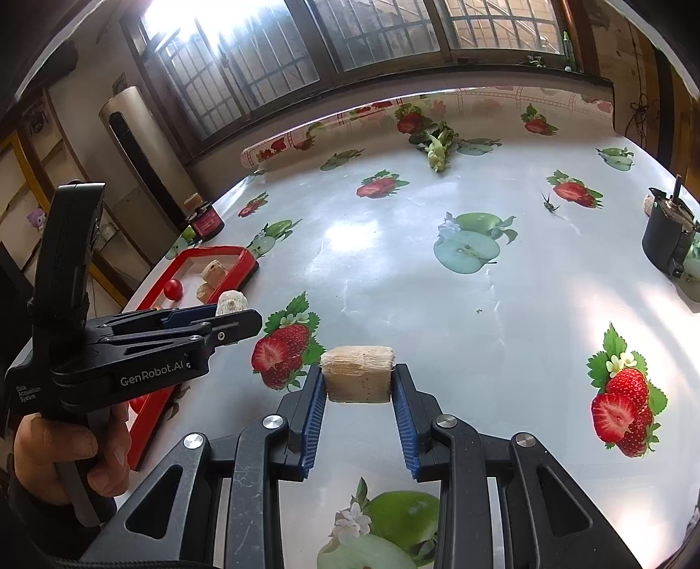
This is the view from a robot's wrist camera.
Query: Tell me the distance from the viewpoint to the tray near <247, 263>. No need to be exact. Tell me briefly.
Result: Close to 0.29 m.
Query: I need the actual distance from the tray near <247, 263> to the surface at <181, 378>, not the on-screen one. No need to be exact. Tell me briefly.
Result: It's about 0.22 m.
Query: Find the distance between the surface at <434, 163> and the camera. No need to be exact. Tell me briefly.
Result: That's 0.33 m.
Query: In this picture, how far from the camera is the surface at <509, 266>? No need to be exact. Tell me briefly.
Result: The camera is 0.19 m from the surface at <509, 266>.
